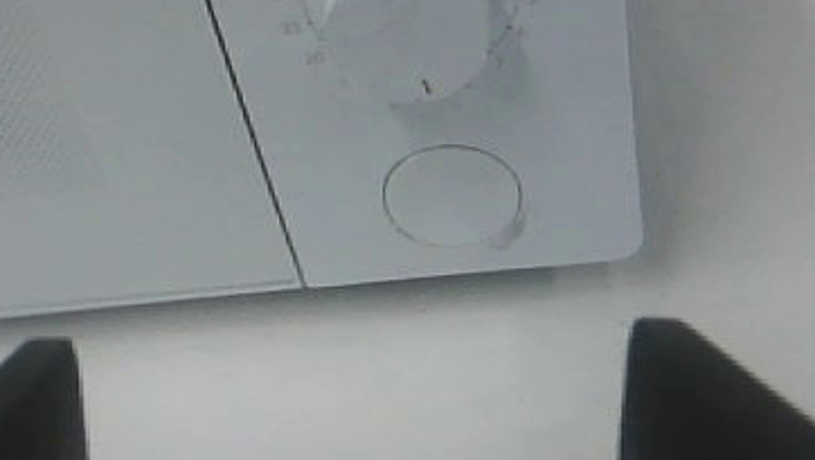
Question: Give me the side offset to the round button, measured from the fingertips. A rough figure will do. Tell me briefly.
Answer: 34 mm right, more or less.

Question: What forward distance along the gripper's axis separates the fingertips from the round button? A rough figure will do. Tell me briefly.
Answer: Around 159 mm forward.

